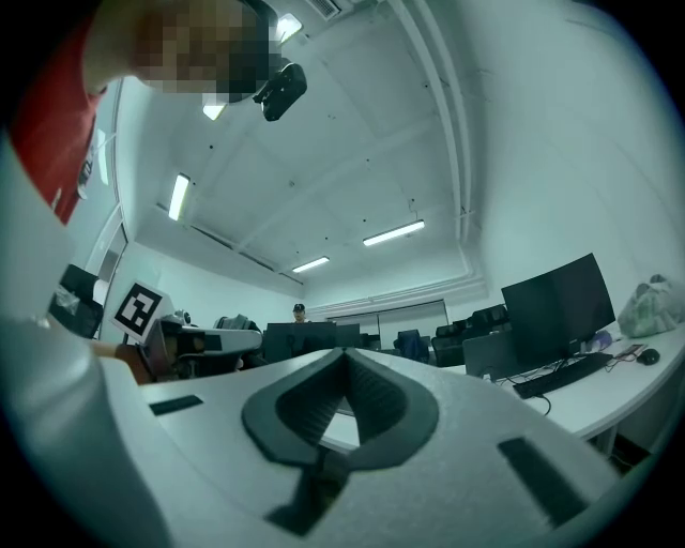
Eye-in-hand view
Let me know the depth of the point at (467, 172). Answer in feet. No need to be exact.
5 ft
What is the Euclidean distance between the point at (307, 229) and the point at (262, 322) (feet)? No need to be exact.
9 ft
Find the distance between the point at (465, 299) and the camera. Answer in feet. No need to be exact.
10 ft
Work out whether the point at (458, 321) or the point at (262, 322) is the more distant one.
the point at (262, 322)
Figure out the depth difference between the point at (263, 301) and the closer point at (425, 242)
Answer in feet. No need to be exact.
2 ft
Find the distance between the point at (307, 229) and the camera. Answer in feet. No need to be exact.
11 ft
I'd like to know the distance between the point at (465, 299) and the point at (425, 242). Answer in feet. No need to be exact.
5 ft
